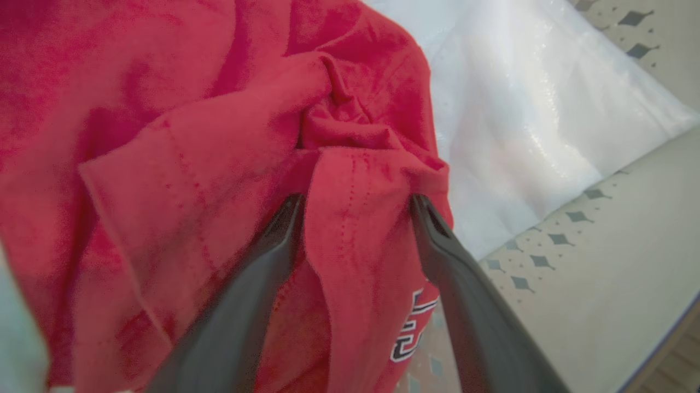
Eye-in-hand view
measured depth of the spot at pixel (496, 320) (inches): 2.4
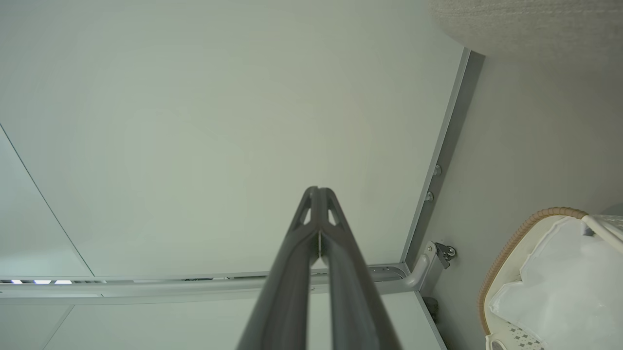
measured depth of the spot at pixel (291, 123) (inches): 25.0
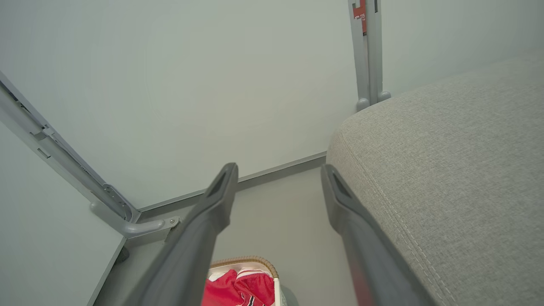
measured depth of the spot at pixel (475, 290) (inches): 6.1
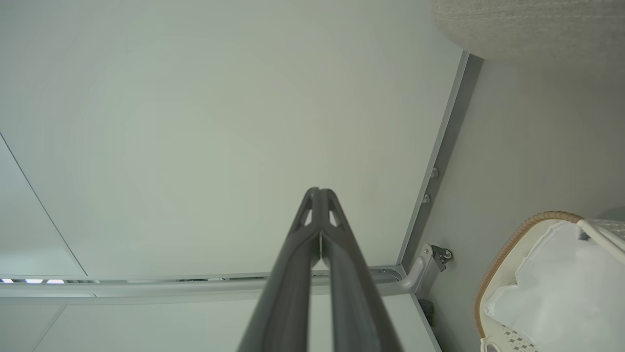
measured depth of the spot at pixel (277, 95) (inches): 23.4
